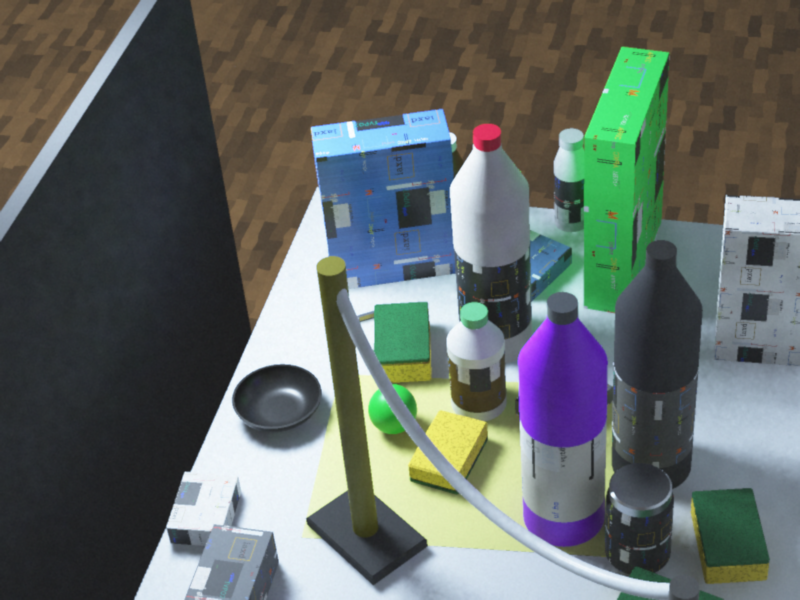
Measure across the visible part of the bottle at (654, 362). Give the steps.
True span ≈ 8.5 cm
Opposite edges: (614, 360), (698, 366)
Apparent span = √((698 - 614)² + (366 - 360)²) = 84 px
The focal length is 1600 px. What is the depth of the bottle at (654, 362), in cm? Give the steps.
Distance from the camera = focal length × true span / apparent span = 1600 × 8.5 / 84 = 161.9 cm
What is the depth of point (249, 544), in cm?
166.6
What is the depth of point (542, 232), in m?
2.088
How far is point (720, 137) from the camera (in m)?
3.434
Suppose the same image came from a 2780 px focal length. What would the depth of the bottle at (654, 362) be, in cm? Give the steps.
Distance from the camera = focal length × true span / apparent span = 2780 × 8.5 / 84 = 281.3 cm
